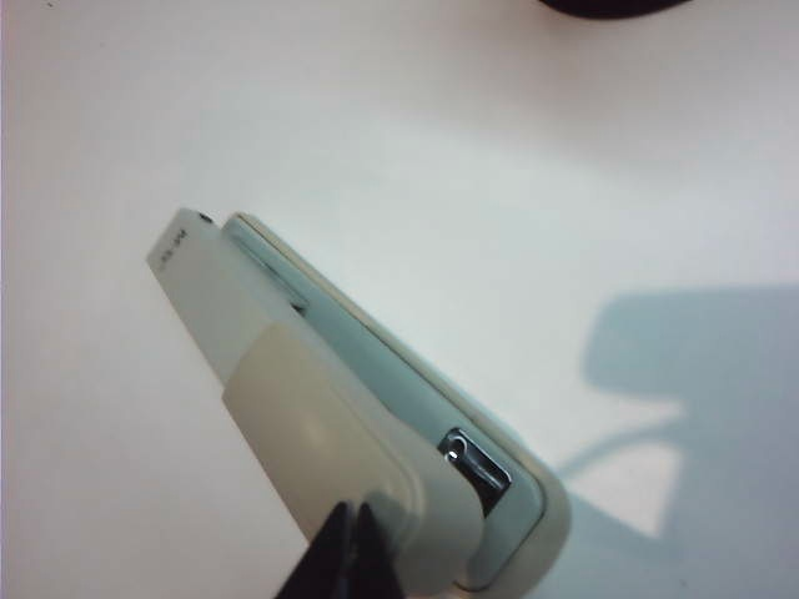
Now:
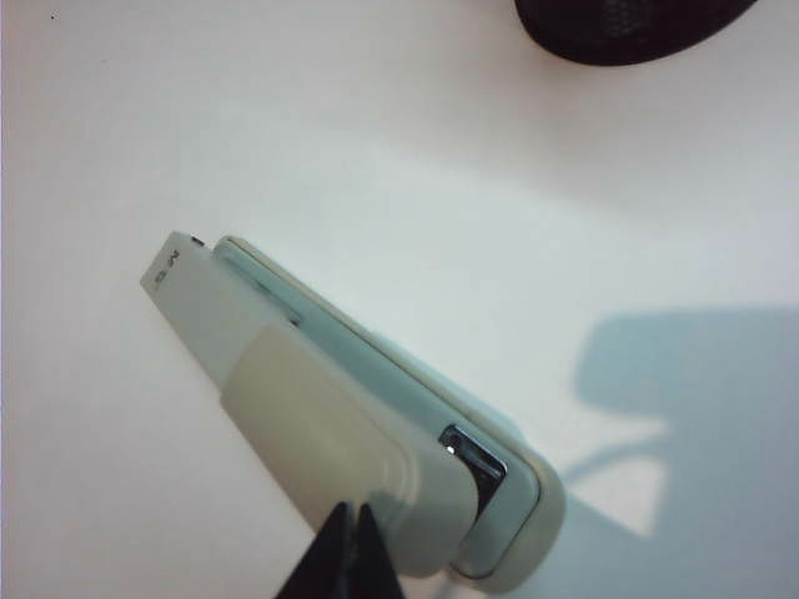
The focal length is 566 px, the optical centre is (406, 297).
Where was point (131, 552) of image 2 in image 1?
[150, 533]
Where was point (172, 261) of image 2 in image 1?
[179, 241]
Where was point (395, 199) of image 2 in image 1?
[401, 168]
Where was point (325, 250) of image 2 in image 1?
[331, 224]
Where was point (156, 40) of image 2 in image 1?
[155, 21]
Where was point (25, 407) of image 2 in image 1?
[40, 395]
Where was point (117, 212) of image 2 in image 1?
[123, 197]
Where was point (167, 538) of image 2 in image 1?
[185, 518]
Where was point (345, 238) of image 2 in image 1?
[351, 211]
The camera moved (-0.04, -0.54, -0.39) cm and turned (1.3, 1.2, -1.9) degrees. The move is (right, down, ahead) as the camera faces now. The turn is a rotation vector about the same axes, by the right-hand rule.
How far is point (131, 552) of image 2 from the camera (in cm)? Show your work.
Same point in image 1: (150, 533)
Lens distortion: small
Without the rotation = (150, 533) rotated by (-1.3, -1.2, 1.9) degrees = (125, 542)
Disparity in y = 542 - 552 = -10 px
Pixels from centre = 542 - 297 = 245 px
Depth = (focal length · move down - pixels from centre · move ahead) / disparity = (566 · (-0.54) - 245 · (-0.39)) / (-10) = (-305.64 - (-95.55)) / (-10) = -210.09 / (-10) = 21.0 cm
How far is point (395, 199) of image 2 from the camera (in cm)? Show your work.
Same point in image 1: (401, 168)
Lens distortion: small
Without the rotation = (401, 168) rotated by (-1.3, -1.2, 1.9) degrees = (393, 181)
Disparity in y = 181 - 199 = -18 px
Pixels from centre = 181 - 297 = -116 px
Depth = (focal length · move down - pixels from centre · move ahead) / disparity = (566 · (-0.54) - (-116) · (-0.39)) / (-18) = (-305.64 - 45.24) / (-18) = -350.88 / (-18) = 19.5 cm
